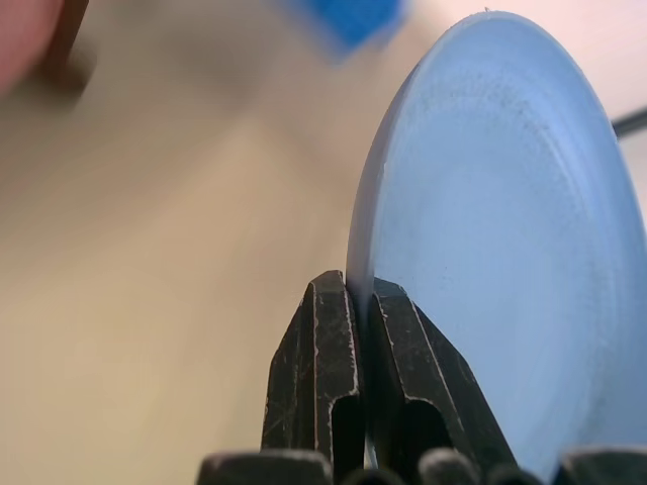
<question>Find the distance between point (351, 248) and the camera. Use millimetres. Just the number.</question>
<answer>85</answer>
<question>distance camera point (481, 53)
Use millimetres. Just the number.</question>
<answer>136</answer>
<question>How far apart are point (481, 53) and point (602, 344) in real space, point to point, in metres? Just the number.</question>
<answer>0.145</answer>
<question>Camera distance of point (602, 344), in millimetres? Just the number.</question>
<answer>184</answer>
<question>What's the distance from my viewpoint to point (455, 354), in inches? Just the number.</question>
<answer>2.7</answer>
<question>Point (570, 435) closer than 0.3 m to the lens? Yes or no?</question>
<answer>yes</answer>
